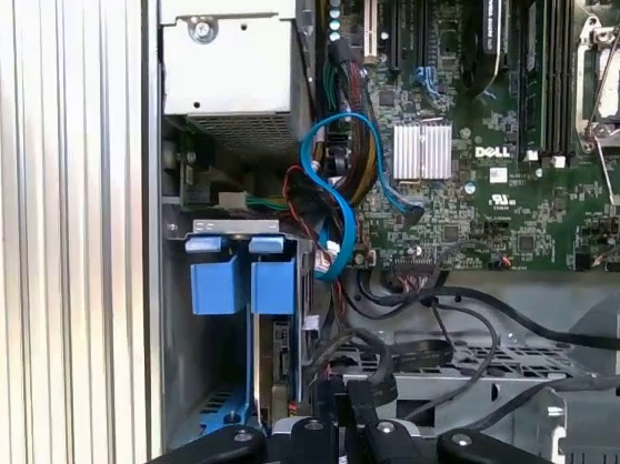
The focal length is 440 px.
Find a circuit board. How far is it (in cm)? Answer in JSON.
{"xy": [482, 158], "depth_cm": 33.9}
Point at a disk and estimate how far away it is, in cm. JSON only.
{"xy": [273, 288], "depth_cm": 22.1}
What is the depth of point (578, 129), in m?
0.331
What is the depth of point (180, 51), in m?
0.210
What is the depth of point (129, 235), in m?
0.391
